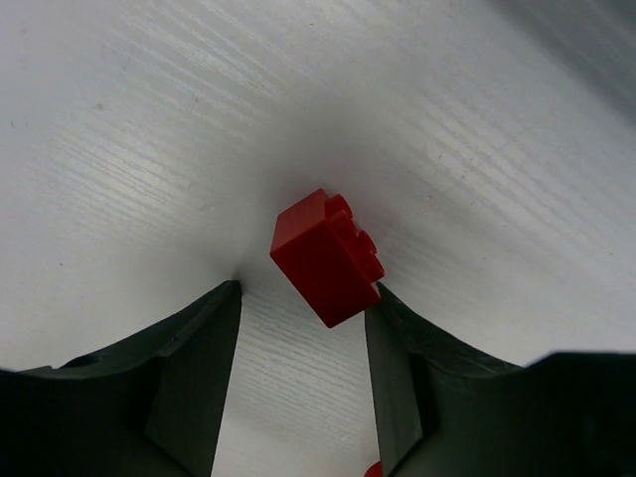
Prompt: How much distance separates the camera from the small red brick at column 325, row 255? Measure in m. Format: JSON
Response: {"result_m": 0.109}

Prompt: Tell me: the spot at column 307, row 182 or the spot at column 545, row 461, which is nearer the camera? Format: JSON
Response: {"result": "spot at column 545, row 461"}

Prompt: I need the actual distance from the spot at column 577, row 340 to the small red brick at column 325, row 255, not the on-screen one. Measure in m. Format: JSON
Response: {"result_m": 0.127}

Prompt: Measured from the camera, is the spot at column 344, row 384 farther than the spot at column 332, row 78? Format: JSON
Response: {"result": true}

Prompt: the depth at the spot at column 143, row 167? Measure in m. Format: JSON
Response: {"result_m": 0.129}

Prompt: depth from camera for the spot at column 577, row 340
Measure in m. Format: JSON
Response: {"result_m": 0.162}

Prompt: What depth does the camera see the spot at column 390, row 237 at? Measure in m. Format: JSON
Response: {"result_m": 0.141}

